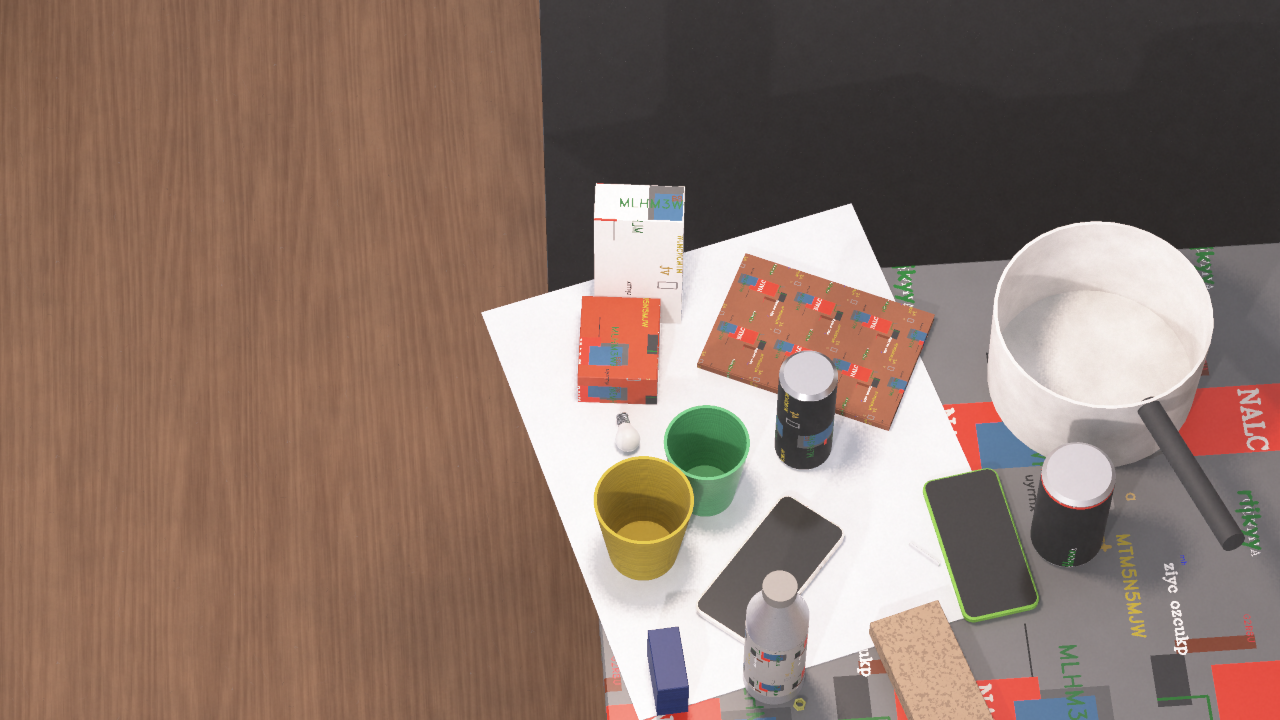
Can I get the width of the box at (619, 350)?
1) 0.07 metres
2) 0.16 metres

1)

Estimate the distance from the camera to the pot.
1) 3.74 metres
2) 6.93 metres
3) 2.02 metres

1)

